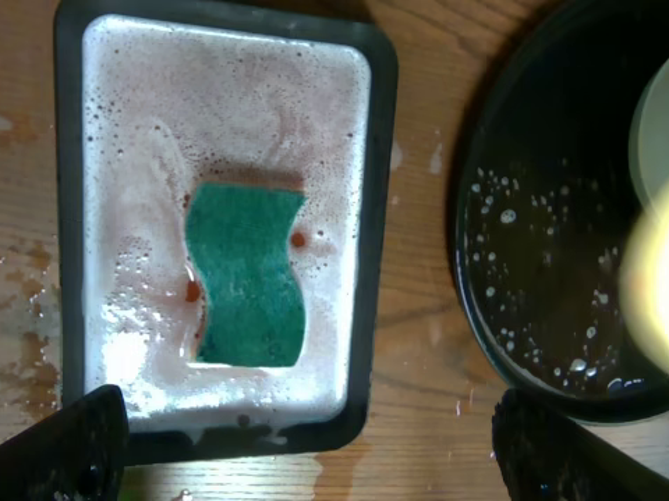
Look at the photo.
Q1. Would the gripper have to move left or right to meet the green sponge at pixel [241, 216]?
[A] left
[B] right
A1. [A] left

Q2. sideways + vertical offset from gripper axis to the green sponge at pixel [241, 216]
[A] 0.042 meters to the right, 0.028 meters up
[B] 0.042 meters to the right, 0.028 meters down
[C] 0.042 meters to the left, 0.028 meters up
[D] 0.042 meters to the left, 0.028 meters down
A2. [D] 0.042 meters to the left, 0.028 meters down

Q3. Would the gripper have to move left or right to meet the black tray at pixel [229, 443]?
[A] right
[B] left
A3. [B] left

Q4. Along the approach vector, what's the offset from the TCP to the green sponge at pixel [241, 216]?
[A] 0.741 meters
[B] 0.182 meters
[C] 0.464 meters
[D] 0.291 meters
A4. [B] 0.182 meters

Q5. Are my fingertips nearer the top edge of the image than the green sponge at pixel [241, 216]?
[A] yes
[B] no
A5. [B] no

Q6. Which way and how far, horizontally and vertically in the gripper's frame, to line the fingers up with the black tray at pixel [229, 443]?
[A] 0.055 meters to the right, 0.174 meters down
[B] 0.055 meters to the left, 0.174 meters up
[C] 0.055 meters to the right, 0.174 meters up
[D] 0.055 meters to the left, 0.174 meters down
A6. [D] 0.055 meters to the left, 0.174 meters down

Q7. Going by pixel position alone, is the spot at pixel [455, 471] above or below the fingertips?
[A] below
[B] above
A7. [A] below

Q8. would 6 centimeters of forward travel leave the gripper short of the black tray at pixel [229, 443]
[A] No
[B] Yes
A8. [B] Yes

